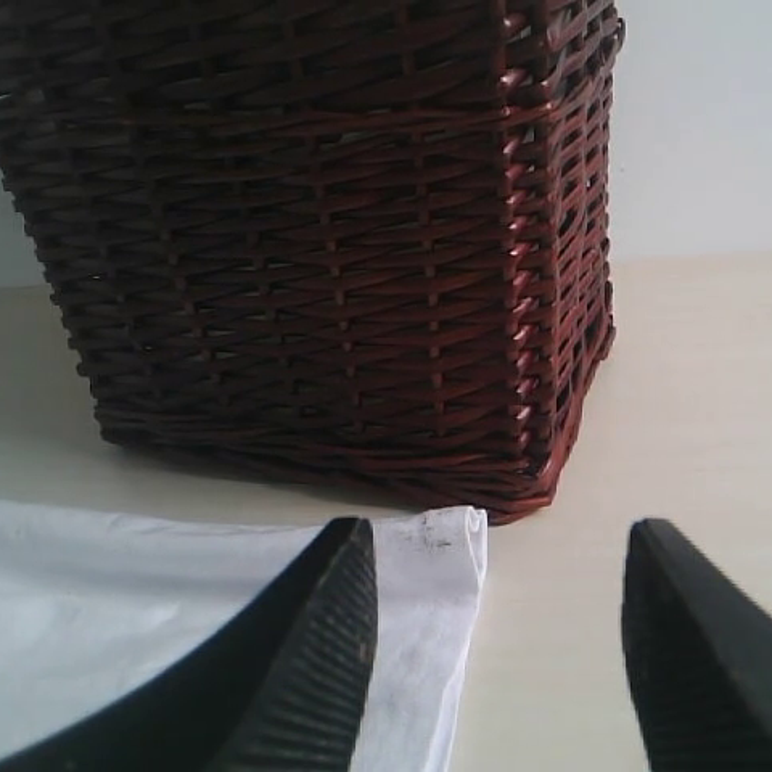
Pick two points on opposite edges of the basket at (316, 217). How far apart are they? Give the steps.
Actual size ≈ 30.9 cm
Edge pixels: (42, 261), (605, 261)
Apparent size = 605 - 42 = 563 px
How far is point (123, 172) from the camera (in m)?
0.371
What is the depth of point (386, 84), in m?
0.313
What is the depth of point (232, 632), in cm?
8.3
